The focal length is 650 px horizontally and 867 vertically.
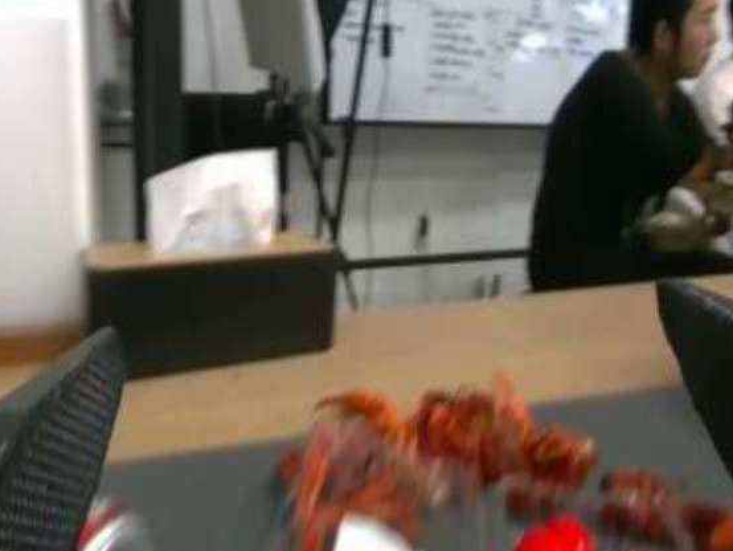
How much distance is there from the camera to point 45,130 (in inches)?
21.36

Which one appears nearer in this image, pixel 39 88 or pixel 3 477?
pixel 3 477

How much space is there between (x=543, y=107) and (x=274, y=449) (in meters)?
2.771

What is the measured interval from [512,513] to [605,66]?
5.651 ft

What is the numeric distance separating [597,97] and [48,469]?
1.975 metres

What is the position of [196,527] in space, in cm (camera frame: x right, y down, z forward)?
(-10.0, 11.2, 37.5)

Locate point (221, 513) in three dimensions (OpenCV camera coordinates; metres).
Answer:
(-0.088, 0.109, 0.389)

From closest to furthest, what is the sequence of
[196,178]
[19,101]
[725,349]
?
[725,349] < [19,101] < [196,178]

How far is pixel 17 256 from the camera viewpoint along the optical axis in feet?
1.827

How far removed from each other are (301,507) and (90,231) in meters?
0.366

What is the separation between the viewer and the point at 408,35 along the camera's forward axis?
266.8cm

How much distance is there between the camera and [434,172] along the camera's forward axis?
3.031 m

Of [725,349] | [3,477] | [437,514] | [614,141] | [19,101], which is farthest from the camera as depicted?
[614,141]

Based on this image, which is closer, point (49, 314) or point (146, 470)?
point (146, 470)

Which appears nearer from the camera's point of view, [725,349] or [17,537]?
[17,537]

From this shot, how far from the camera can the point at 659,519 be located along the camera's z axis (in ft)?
1.238

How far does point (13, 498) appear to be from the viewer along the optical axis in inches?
3.21

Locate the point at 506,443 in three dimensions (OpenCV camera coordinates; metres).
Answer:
(0.090, 0.082, 0.426)

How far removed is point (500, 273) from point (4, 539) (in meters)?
3.293

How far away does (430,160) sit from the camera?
118.47 inches

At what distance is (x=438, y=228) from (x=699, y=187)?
148.8 cm

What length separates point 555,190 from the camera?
202.6cm

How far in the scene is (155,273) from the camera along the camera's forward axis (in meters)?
0.537
